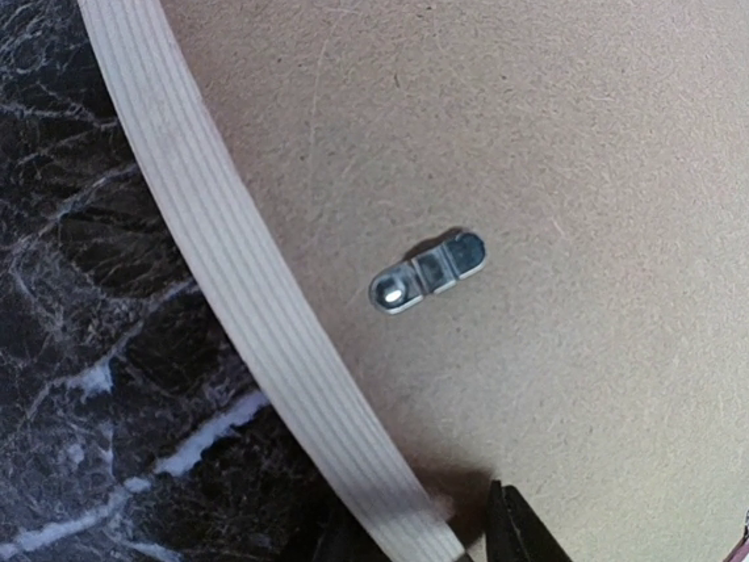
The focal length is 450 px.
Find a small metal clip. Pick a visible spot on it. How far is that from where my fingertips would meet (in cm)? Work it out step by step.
Where the fingertips would meet: at (419, 508), depth ~ 9.2 cm
Small metal clip: at (439, 267), depth ~ 9.6 cm
Ahead = object depth - fingertip depth = 9.6 - 9.2 = 0.4 cm
Right of the fingertips ~ 0.4 cm
Down from the fingertips ~ -5.4 cm
Total distance = sqrt(ahead**2 + right**2 + down**2) = sqrt(0.4**2 + 0.4**2 + (-5.4)**2) = 5.4 cm
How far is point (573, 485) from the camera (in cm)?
10.8
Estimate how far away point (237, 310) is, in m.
0.08
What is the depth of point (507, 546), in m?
0.07
